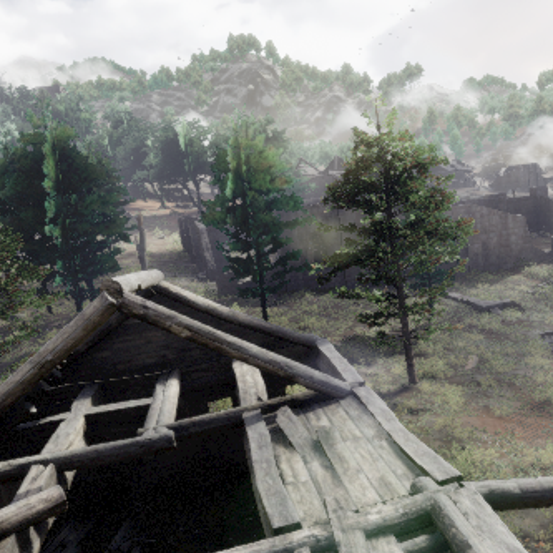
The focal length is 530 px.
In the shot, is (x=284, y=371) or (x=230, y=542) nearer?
(x=284, y=371)

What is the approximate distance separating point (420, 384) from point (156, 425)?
13269mm

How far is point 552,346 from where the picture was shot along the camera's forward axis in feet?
82.5

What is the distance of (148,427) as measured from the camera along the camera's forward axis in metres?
11.5

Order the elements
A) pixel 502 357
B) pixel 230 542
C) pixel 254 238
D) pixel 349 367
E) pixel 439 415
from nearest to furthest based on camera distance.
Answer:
1. pixel 349 367
2. pixel 230 542
3. pixel 439 415
4. pixel 502 357
5. pixel 254 238

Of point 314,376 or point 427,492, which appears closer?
point 427,492

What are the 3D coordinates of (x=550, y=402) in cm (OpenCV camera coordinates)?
(1054, 488, 1902)

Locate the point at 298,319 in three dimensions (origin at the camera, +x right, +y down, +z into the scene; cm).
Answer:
(149, 272, 3200)

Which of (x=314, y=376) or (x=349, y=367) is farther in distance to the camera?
(x=349, y=367)

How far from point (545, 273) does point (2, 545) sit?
1639 inches

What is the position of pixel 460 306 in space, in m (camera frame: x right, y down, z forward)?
(12.40, 2.09, 34.05)

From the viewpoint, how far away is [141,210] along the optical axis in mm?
79928

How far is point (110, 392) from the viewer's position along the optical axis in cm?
1548

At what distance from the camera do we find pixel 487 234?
4297 centimetres

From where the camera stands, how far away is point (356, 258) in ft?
66.6

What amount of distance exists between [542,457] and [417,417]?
187 inches

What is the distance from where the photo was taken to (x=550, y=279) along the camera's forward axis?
37.5 meters

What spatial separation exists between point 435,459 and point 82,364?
35.3 feet

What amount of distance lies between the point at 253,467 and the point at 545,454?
1006 cm

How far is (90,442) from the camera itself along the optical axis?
42.9 ft

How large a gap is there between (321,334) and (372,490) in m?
21.2

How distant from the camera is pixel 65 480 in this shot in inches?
429

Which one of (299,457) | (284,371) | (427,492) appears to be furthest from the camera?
(284,371)
